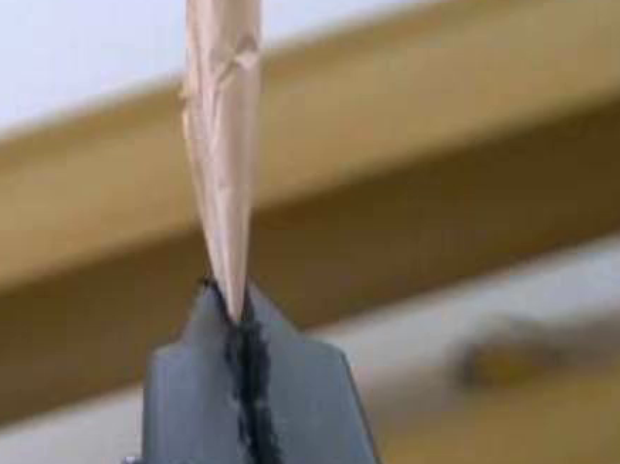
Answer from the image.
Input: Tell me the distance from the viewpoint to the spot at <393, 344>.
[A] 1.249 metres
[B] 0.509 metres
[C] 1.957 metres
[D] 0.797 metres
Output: [A] 1.249 metres
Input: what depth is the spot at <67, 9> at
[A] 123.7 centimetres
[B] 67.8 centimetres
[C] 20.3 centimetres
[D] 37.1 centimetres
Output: [A] 123.7 centimetres
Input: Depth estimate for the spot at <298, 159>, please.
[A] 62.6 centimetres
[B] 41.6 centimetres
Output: [A] 62.6 centimetres
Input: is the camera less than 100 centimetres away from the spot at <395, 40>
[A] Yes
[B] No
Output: [A] Yes
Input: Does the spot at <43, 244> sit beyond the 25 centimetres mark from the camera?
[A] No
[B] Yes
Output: [B] Yes
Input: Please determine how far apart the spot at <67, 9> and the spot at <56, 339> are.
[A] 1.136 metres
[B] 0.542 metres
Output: [B] 0.542 metres
